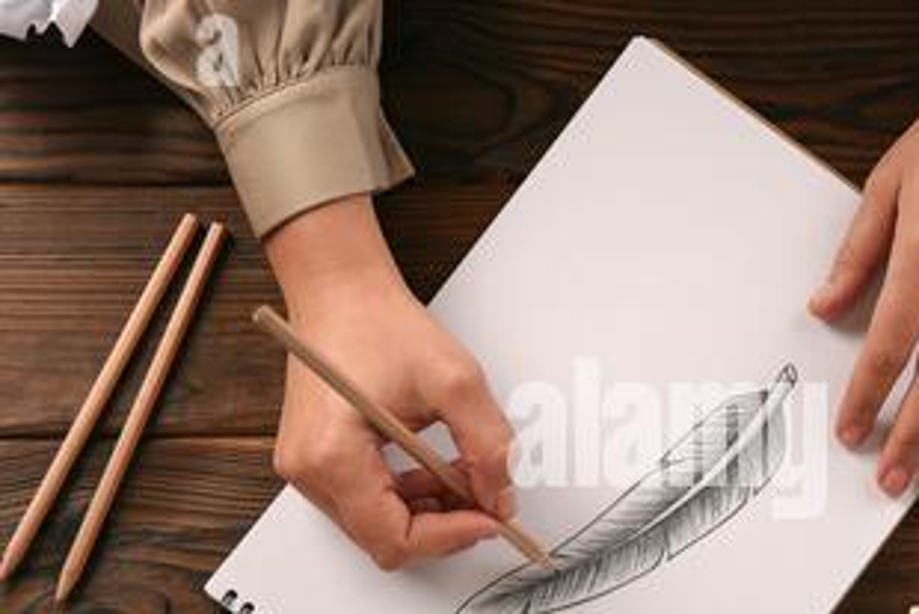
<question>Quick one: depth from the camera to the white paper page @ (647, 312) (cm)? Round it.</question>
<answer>89 cm</answer>
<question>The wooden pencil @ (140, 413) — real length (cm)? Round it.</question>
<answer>18 cm</answer>
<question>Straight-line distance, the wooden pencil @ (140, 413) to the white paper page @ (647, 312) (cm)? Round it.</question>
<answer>23 cm</answer>
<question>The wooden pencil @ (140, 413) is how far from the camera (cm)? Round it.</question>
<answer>89 cm</answer>
